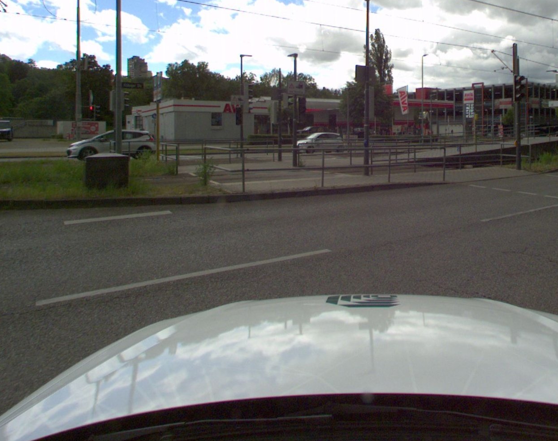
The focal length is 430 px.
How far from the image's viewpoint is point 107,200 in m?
8.72

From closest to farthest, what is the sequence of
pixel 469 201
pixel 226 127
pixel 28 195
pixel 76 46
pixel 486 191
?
1. pixel 469 201
2. pixel 28 195
3. pixel 486 191
4. pixel 76 46
5. pixel 226 127

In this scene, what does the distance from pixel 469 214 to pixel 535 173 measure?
26.0ft

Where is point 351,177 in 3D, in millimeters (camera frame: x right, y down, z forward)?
(2038, -1135, 11860)

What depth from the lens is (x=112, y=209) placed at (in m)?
8.42

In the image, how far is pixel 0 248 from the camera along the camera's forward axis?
6.27m

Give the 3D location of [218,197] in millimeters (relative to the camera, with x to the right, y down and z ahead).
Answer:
(-1116, -475, 9038)

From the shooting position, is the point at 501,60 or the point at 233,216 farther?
the point at 501,60

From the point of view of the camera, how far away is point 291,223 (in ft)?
23.3

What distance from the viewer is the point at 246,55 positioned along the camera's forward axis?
21997 mm

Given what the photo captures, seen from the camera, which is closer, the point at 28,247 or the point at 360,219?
the point at 28,247

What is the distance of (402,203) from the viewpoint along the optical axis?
8431 millimetres

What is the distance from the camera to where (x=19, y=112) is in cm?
8641

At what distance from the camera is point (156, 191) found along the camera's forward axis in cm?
959

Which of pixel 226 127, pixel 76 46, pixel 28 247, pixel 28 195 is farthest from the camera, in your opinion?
pixel 226 127

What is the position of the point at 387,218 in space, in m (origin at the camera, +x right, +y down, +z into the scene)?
(1.86, -0.03, 7.30)

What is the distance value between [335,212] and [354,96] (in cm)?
3575

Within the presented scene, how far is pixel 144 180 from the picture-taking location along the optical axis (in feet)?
32.8

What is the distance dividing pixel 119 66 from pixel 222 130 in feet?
110

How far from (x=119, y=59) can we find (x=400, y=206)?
1119 centimetres

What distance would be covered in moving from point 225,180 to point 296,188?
2839mm

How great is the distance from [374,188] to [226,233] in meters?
4.80

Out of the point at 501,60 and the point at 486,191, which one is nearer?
the point at 486,191
